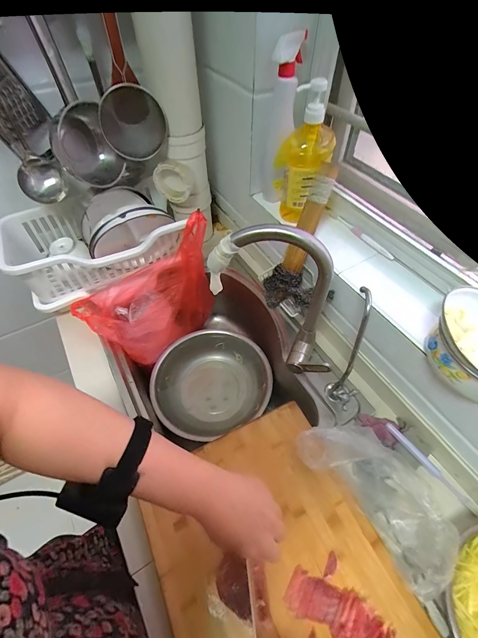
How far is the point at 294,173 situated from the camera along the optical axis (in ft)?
1.99

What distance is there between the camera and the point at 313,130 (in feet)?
1.89

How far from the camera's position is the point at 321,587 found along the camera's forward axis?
1.402ft

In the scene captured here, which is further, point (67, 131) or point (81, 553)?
point (67, 131)

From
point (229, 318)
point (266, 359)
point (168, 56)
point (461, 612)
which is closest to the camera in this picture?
point (461, 612)

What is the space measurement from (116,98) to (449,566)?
0.94 m

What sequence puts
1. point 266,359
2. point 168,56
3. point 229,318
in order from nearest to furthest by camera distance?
point 168,56
point 266,359
point 229,318

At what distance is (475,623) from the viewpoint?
15.23 inches

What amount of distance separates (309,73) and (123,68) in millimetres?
366

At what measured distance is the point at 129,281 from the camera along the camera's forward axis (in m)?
0.76

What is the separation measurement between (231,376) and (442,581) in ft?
1.88

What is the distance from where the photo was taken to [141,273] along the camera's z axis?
75.9cm

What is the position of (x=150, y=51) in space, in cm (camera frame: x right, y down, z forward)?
(-16.8, -51.0, 56.9)

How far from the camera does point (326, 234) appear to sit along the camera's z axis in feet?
2.21

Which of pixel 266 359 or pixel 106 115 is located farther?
pixel 266 359

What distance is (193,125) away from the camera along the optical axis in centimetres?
68.1

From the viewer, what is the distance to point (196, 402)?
2.704 ft

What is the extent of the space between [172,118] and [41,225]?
17.87 inches

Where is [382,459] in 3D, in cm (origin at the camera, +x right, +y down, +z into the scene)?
(23.6, 23.1, 49.0)

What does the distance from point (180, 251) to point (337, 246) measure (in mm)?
383

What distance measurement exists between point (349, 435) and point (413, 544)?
17.2 cm

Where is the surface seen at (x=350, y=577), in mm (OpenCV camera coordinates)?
(164, 379, 437)

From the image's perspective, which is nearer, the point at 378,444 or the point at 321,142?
the point at 378,444
